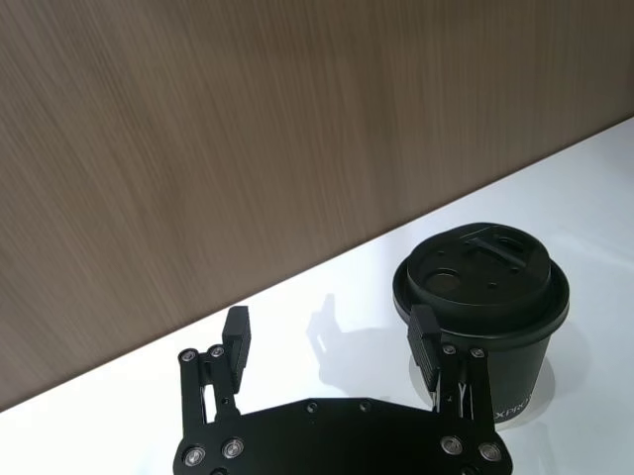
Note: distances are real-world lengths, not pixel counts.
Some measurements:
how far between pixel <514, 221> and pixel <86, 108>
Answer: 0.415m.
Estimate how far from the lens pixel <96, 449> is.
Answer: 0.274m.
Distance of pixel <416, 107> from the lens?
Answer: 0.422m.
